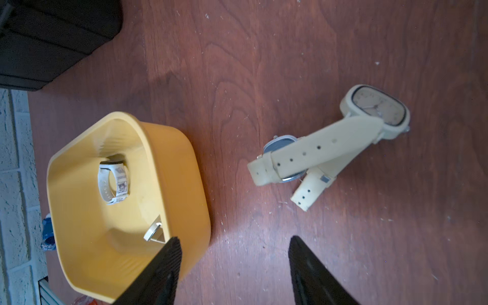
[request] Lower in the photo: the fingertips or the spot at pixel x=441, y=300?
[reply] the spot at pixel x=441, y=300
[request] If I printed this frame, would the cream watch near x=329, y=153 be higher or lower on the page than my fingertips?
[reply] higher
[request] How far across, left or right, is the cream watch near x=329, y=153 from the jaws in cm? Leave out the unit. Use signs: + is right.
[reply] 4.3
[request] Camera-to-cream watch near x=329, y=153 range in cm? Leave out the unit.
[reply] 8.1
